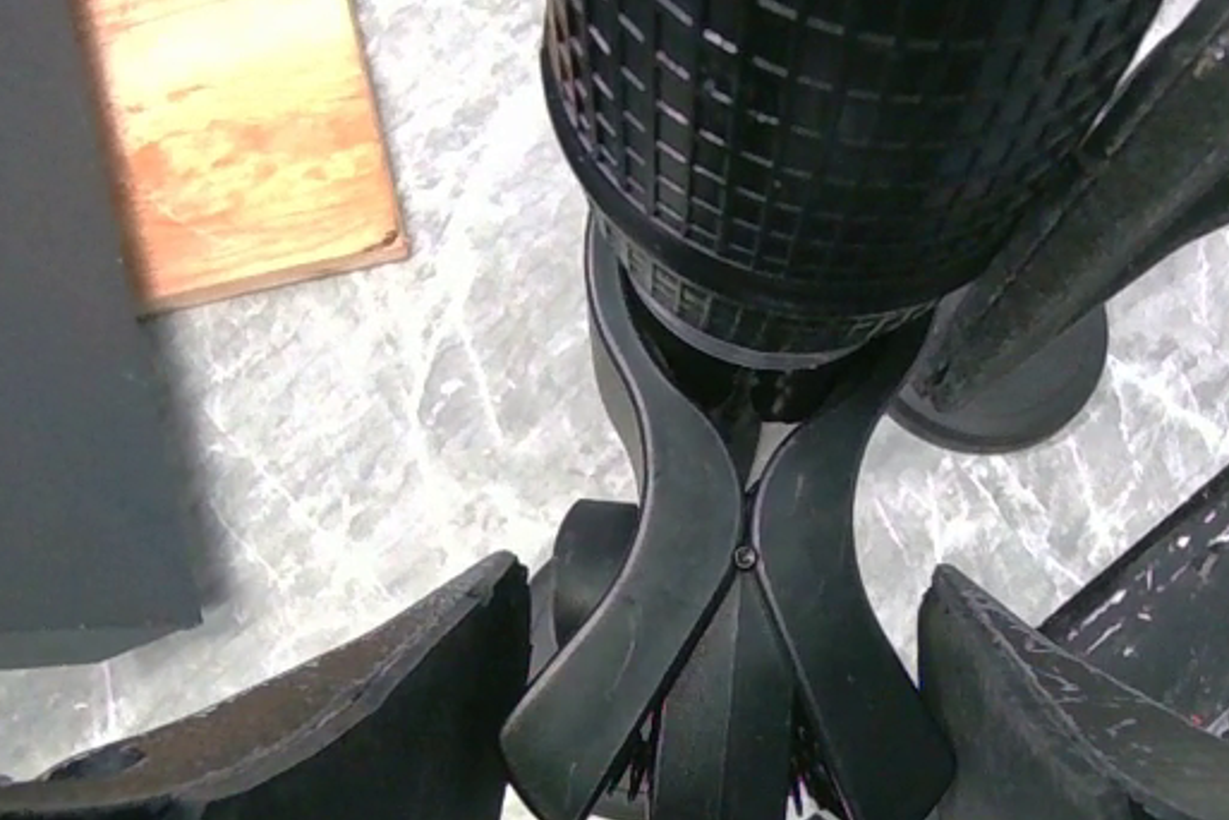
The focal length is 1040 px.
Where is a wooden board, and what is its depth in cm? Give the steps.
Position in the image: (259, 197)
Edge pixels: (105, 94), (358, 39)
Apparent span = sqrt((358 - 105)^2 + (94 - 39)^2) = 259 px
Physical span: about 10.2 cm
Depth = focal length * physical span / apparent span = 1040 * 10.2 / 259 = 41.0 cm
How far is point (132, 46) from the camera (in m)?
0.420
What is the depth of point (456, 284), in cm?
42.2
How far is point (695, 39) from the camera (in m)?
0.061
